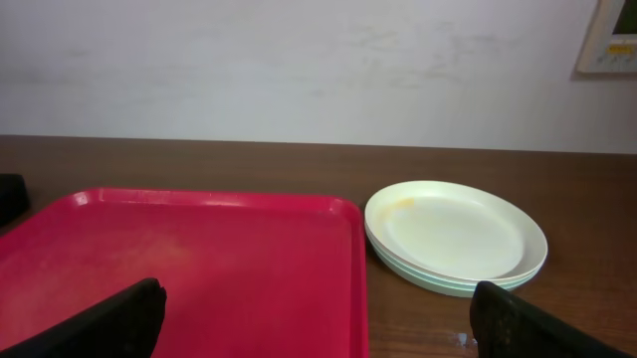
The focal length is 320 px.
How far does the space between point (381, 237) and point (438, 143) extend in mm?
313

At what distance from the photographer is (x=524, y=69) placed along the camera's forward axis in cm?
51.8

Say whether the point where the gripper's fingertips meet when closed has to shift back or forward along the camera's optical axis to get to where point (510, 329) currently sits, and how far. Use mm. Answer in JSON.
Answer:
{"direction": "back", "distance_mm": 19}

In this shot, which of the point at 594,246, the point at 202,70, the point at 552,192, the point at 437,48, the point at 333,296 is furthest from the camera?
the point at 202,70

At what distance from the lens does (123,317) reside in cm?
7.6

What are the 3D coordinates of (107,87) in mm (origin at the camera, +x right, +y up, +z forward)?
(-410, 179, 633)

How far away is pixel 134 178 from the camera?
0.523m

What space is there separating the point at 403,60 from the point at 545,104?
0.253 m

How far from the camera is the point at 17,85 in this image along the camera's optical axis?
25.88 inches

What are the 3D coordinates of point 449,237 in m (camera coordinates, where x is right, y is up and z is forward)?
(0.153, -0.068, 0.369)

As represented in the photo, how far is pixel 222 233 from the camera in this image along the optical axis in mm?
391

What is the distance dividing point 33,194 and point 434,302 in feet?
1.893

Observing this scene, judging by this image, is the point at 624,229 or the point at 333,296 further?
the point at 624,229

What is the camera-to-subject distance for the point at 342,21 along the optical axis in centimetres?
52.2

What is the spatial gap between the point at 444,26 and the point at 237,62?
351mm

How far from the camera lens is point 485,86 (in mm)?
539

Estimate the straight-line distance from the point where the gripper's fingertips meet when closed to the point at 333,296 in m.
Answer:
0.223

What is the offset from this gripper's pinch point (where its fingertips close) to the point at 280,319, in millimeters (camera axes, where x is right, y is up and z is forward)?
(-31, -90, 188)

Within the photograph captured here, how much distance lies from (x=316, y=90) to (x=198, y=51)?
22.2cm

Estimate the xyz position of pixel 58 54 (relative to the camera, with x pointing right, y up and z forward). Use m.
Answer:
(-0.494, 0.237, 0.613)

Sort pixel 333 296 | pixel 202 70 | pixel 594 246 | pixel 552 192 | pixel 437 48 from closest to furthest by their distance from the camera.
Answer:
pixel 333 296, pixel 594 246, pixel 552 192, pixel 437 48, pixel 202 70

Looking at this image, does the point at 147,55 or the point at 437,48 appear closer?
the point at 437,48

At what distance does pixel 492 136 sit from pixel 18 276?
69.8 cm

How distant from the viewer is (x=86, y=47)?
0.599 metres

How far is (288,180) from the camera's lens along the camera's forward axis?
50.5 cm

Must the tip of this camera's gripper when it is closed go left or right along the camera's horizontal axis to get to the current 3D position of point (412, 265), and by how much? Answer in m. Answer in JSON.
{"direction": "right", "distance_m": 0.092}

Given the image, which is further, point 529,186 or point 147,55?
point 147,55
